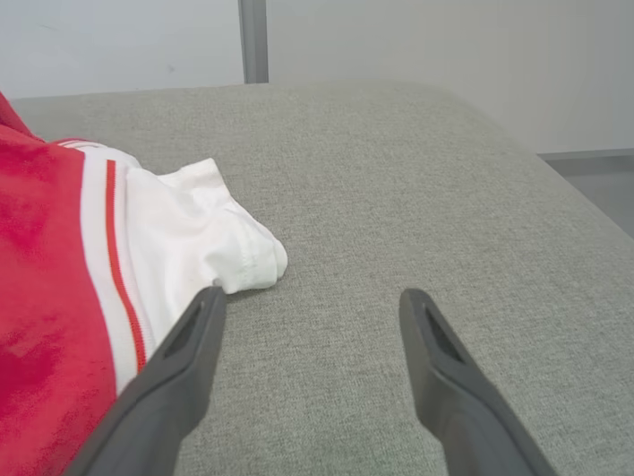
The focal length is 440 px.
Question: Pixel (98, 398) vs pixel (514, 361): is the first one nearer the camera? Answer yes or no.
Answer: yes

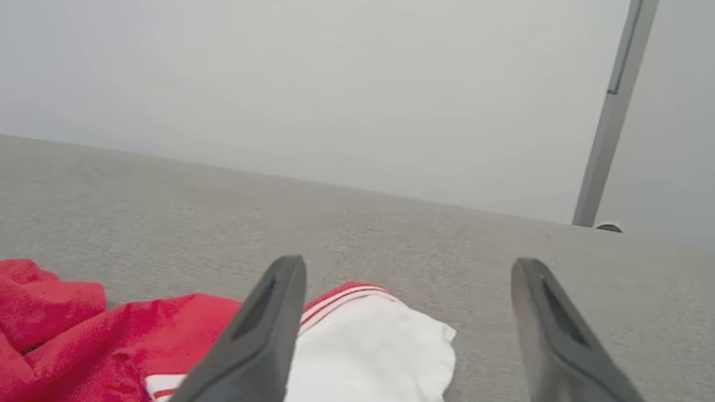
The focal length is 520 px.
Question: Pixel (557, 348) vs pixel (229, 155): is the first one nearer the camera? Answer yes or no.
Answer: yes

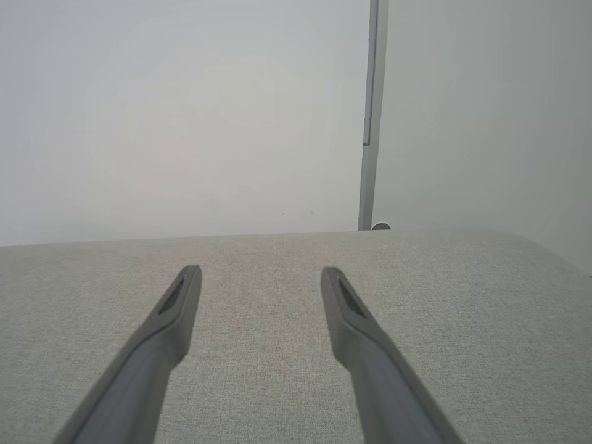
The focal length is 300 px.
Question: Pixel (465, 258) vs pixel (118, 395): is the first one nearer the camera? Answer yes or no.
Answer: no

